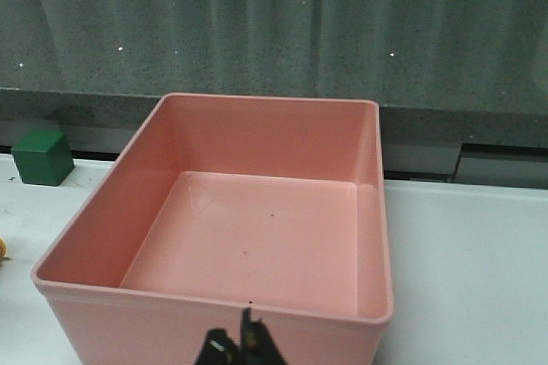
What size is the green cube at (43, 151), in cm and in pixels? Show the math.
Actual size: about 6.6 cm
Edge pixels: (43, 131), (43, 184)
Apparent size = 184 - 131 = 53 px
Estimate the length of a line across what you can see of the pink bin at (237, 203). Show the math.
Actual size: about 24.0 cm
Edge pixels: (56, 241), (388, 253)
Apparent size = sqrt((388 - 56)^2 + (253 - 241)^2) = 332 px
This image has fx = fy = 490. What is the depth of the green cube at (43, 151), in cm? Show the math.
Depth = focal length * actual size / apparent size = 490 * 6.6 / 53 = 61.0 cm
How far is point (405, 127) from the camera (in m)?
0.56
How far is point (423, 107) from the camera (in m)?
0.54
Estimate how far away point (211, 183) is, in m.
0.60
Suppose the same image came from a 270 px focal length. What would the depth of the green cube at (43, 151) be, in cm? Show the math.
Depth = focal length * actual size / apparent size = 270 * 6.6 / 53 = 33.6 cm
